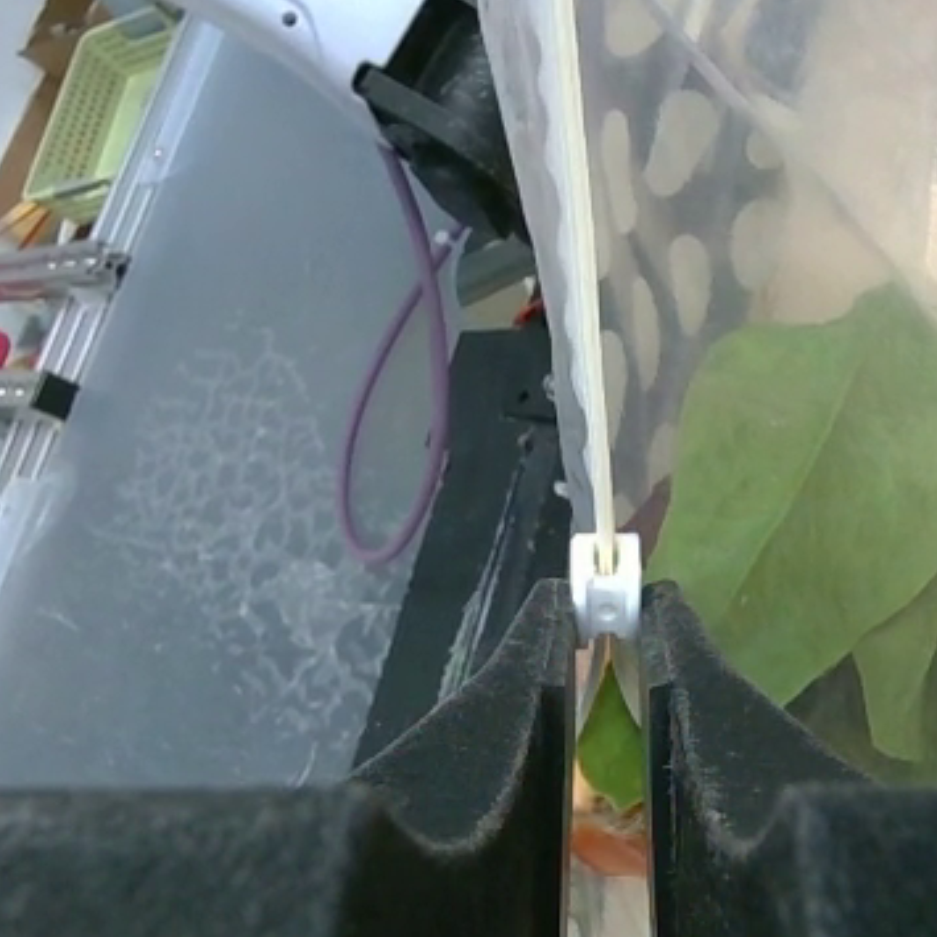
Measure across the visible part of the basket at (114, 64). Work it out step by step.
Physical size ≈ 30.9 cm
Opposite edges: (59, 217), (135, 14)
Size in pixels = √((135 - 59)² + (217 - 14)²) = 217 px
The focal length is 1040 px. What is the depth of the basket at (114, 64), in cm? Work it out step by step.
Distance from the camera = focal length · physical size / size in pixels = 1040 · 30.9 / 217 = 148.1 cm
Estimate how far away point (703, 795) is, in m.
0.07
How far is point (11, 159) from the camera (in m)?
2.42
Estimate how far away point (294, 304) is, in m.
0.64
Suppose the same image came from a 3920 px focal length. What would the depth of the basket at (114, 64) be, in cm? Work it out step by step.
Distance from the camera = focal length · physical size / size in pixels = 3920 · 30.9 / 217 = 558.2 cm
